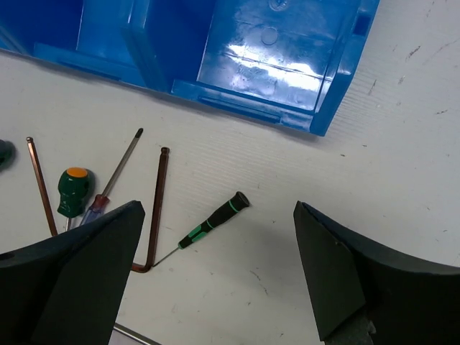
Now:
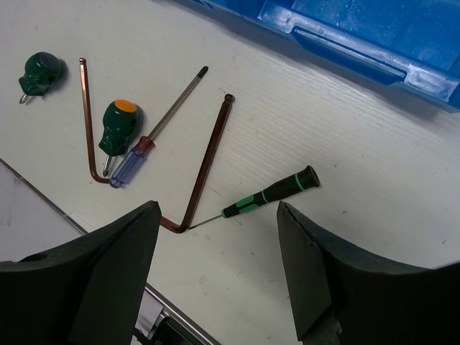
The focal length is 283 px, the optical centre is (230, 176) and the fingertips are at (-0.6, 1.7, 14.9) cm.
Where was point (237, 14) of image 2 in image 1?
[155, 91]
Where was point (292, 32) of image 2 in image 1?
[198, 99]
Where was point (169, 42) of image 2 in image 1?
[106, 113]
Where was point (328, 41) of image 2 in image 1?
[225, 102]
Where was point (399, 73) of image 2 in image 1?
[276, 117]
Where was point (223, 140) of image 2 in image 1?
[167, 184]
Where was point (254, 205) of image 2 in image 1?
[202, 233]
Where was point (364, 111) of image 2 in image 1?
[268, 142]
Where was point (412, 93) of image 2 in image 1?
[290, 128]
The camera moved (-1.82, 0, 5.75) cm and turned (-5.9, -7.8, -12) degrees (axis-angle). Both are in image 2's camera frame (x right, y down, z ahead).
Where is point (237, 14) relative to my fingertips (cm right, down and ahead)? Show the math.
Match in image 1: (155, 91)
Lens distortion: small
Without the rotation = (155, 91) rotated by (5.9, 7.8, 12) degrees = (215, 50)
Parallax in y = 50 - 14 = 36 px
Pixels from centre = 50 - 176 = -126 px
Depth = (focal length * move down - pixels from centre * move ahead) / parallax = (283 * 0 - (-126) * 5.75) / 36 = (0 - (-724.5)) / 36 = 724.5 / 36 = 20.1 cm
Right of the camera ~ 0.5 cm
Down from the camera ~ -11.7 cm
Offset = (right, down, depth) - fingertips = (0.5, -11.7, 20.1) - (-0.6, 1.7, 14.9) = (1.1, -13.4, 5.2) cm
If I closed now, would that point be between the fingertips? no
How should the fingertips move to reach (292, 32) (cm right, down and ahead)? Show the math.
Match in image 1: (198, 99)
Lens distortion: small
Without the rotation = (198, 99) rotated by (5.9, 7.8, 12) degrees = (256, 66)
Parallax in x = 256 - 292 = -36 px
Pixels from centre = 256 - 230 = 26 px
Depth = (focal length * move right - pixels from centre * move ahead) / parallax = (283 * (-1.82) - 26 * 5.75) / (-36) = (-515.06 - 149.5) / (-36) = -664.56 / (-36) = 18.5 cm
Right of the camera = (x - centre x) * depth / focal length = (292 - 230) * 18.5 / 283 = 4.1 cm
Down from the camera = (y - centre y) * depth / focal length = (32 - 176) * 18.5 / 283 = -9.4 cm
Offset = (right, down, depth) - fingertips = (4.1, -9.4, 18.5) - (-0.6, 1.7, 14.9) = (4.7, -11.1, 3.6) cm
If I closed now, would that point be between the fingertips? no
